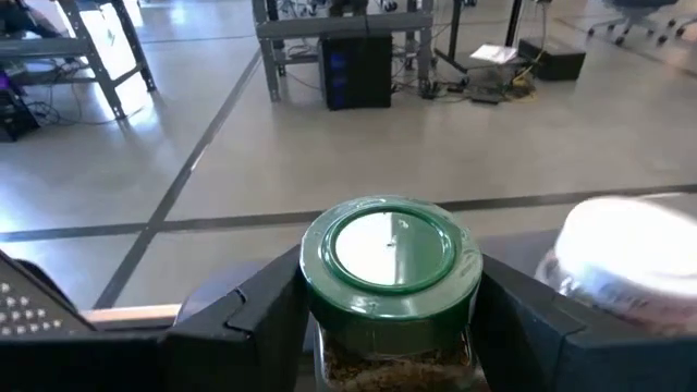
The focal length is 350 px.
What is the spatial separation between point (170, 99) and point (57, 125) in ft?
2.622

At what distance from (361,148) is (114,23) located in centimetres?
263.7

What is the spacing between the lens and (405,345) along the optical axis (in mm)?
80

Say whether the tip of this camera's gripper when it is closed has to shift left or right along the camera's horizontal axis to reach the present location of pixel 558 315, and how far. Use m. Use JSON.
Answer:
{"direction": "right", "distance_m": 0.028}

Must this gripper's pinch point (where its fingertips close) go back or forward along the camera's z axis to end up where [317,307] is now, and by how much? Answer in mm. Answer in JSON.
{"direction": "back", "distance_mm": 24}

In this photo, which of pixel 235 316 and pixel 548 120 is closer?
pixel 235 316

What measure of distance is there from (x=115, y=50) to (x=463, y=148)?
302.2 centimetres

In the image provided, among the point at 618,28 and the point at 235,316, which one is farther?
the point at 618,28

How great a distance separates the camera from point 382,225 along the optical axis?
96 millimetres

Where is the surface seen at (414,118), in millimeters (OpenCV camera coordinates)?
(423, -546, 2379)

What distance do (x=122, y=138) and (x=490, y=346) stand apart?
2812 mm

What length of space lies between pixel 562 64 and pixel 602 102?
47.8 centimetres

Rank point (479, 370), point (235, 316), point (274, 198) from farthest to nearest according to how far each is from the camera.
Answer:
point (274, 198) → point (479, 370) → point (235, 316)

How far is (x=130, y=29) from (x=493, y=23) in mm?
3563

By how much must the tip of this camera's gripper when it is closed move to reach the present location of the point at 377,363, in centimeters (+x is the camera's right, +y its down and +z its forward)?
(-0.4, 2.2, -2.2)

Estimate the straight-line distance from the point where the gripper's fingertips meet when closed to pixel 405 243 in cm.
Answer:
2.1

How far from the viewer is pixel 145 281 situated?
1.373 m

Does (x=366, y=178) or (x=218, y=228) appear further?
(x=366, y=178)

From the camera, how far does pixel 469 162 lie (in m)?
1.911

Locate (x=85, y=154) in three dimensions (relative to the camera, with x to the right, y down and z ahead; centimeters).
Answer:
(-170.1, -28.8, 223.0)

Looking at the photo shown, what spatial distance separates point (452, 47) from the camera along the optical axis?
2.818 m

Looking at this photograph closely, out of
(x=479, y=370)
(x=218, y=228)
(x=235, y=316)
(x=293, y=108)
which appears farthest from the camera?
(x=293, y=108)

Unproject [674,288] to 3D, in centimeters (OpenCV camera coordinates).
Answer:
(8.5, 2.3, 9.2)

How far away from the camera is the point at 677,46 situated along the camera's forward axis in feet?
10.505

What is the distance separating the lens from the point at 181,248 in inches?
59.39

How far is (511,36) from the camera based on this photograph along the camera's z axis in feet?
9.413

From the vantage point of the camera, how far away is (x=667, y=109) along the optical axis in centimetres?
226.9
